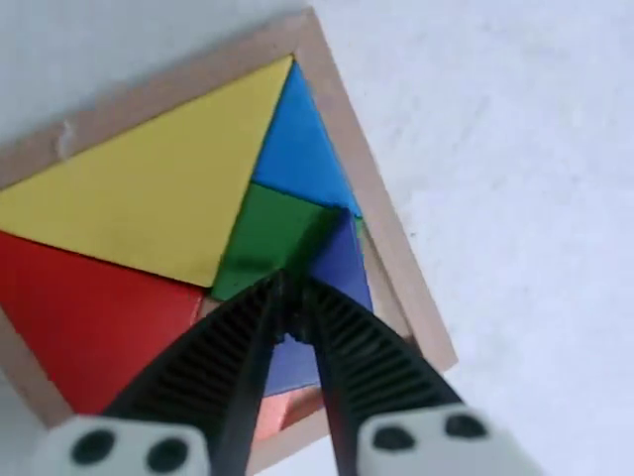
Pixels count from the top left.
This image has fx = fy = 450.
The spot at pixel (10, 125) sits 121 mm from the camera.
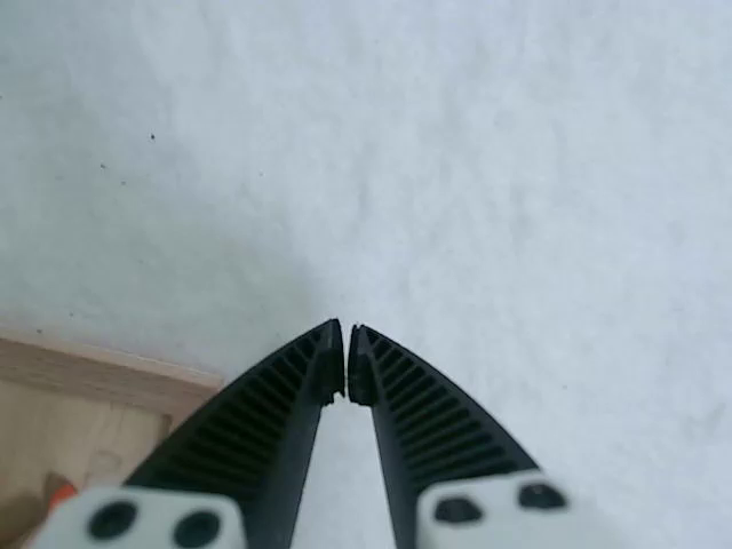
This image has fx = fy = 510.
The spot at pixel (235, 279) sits 138 mm from the camera.
